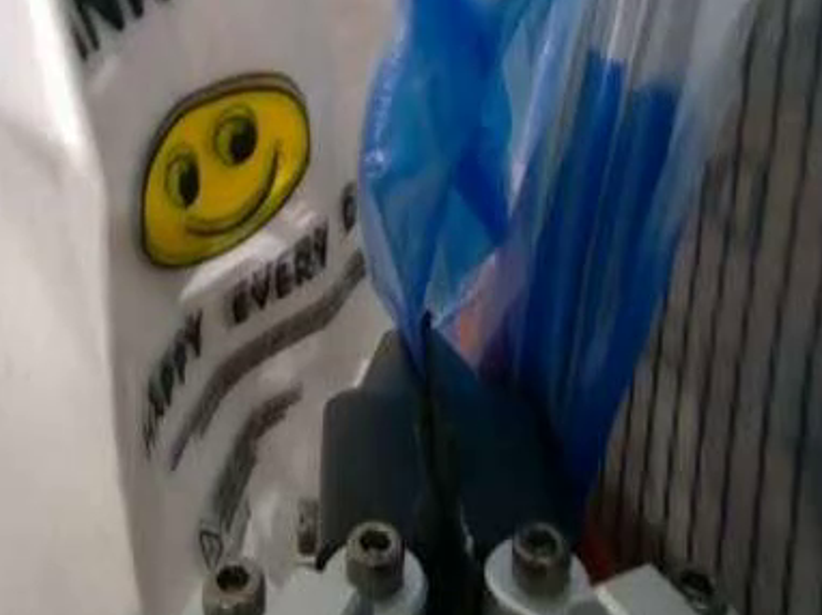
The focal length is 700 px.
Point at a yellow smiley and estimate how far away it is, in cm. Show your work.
Position in the image: (231, 151)
Endpoints: (147, 170), (304, 170)
Size in the image = 304 - 147 = 157 px
Physical size ~ 8.2 cm
Depth = focal length * physical size / size in the image = 700 * 8.2 / 157 = 36.6 cm
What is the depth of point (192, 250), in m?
0.367
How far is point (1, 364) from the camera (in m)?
0.309
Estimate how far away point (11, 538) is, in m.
0.321
